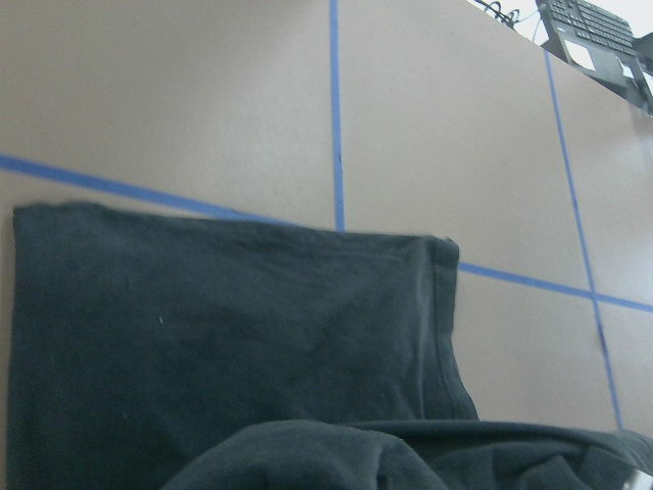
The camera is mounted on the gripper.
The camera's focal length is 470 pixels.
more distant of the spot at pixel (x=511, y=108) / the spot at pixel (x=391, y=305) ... spot at pixel (x=511, y=108)
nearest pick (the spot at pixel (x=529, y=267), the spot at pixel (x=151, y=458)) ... spot at pixel (x=151, y=458)
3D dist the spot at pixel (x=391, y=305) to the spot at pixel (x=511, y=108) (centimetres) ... 35
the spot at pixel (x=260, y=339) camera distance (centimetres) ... 33
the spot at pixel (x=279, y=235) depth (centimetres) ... 36
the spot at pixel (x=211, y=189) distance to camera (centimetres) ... 36
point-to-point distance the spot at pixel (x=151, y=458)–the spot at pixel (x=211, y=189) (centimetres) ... 19
